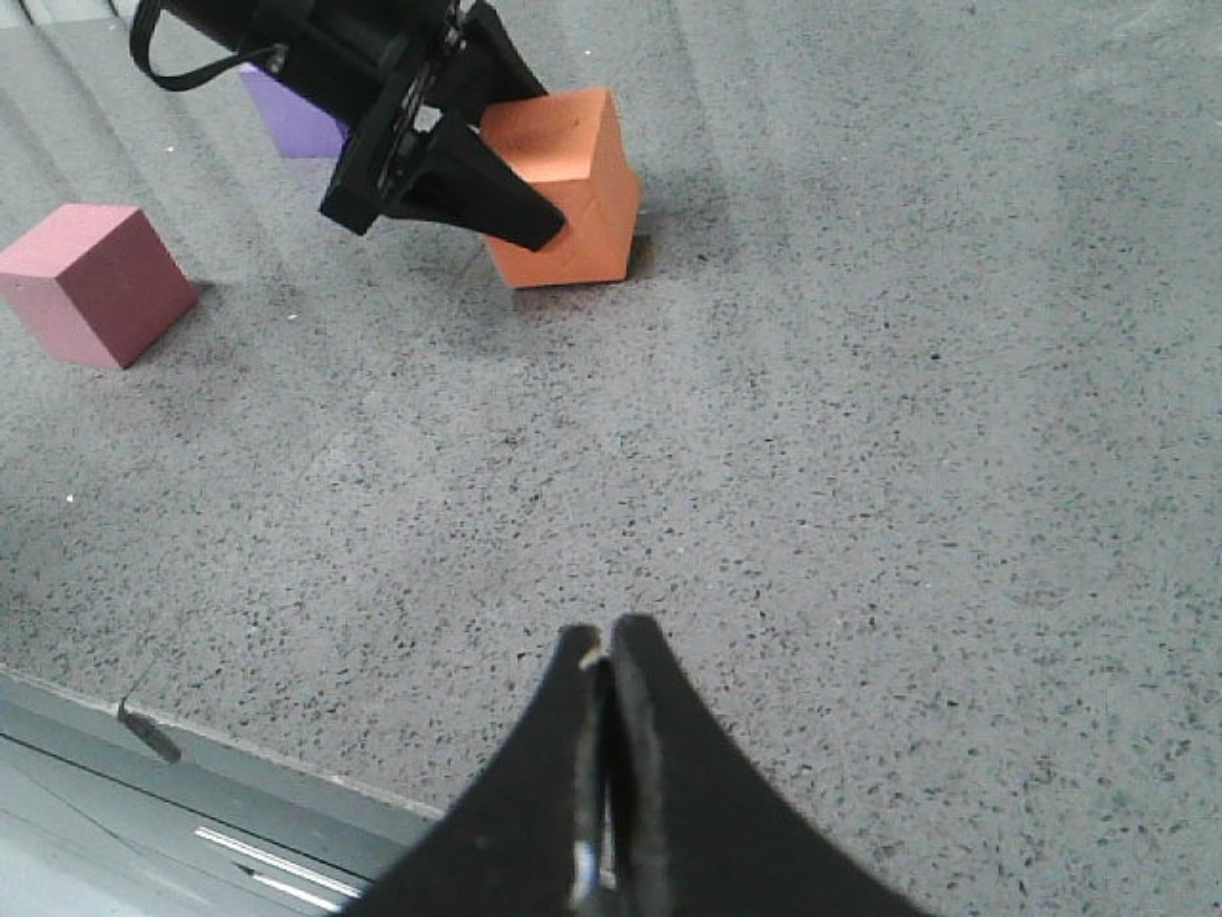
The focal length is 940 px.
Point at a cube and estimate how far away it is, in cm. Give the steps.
Position in the image: (90, 277)
Edge pixels: (43, 220), (146, 345)
Size in pixels = √((146 - 43)² + (345 - 220)²) = 162 px
Real size ≈ 8.2 cm
Depth = focal length × real size / size in pixels = 940 × 8.2 / 162 = 47.6 cm
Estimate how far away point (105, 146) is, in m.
0.716
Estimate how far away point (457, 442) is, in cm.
38.8
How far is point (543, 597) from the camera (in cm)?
32.1
